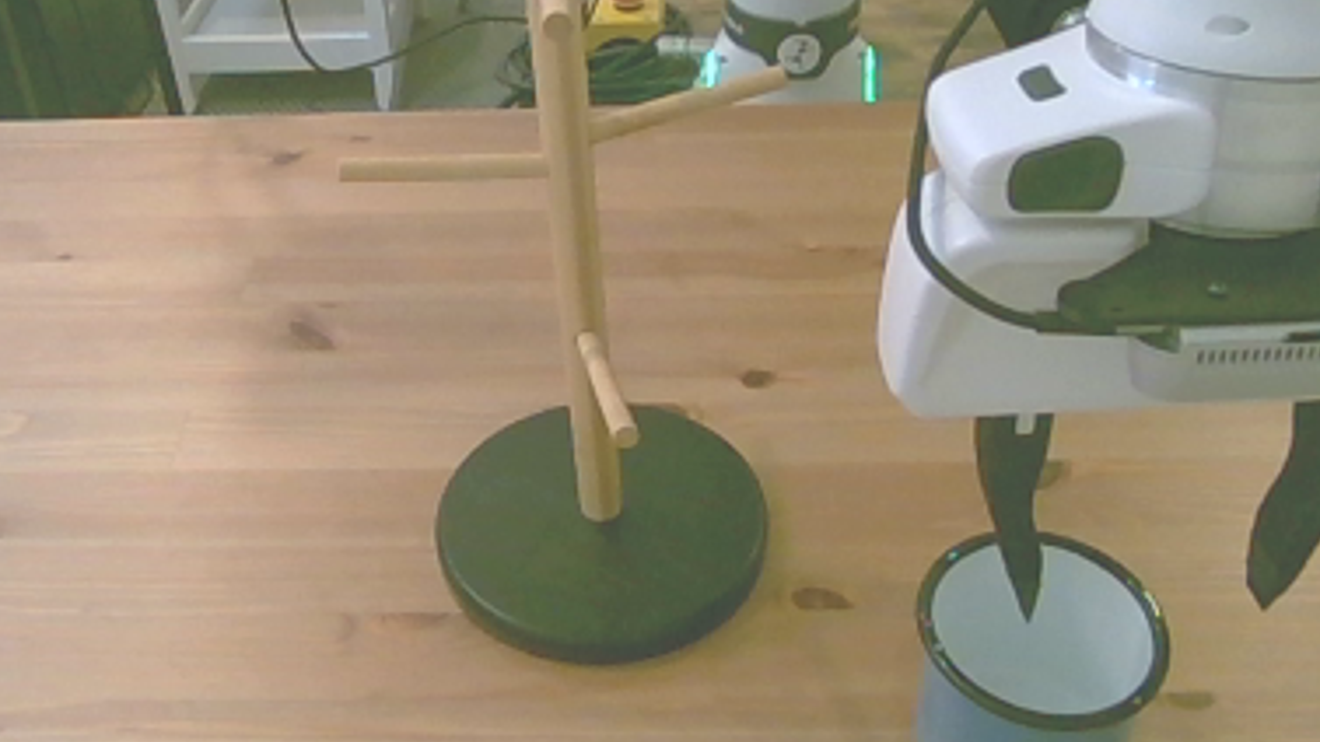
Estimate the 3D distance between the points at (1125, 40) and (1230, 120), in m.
0.04
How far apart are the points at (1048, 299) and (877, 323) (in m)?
0.06
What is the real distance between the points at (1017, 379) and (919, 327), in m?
0.04
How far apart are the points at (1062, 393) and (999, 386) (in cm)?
2.2
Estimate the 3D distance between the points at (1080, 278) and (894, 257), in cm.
5.6
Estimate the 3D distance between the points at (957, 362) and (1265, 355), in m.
0.10
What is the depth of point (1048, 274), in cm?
41.9
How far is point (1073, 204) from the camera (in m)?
0.39
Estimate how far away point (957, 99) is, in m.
0.41
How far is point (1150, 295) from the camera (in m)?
0.42
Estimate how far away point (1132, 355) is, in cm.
42.9
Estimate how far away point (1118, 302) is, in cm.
42.1
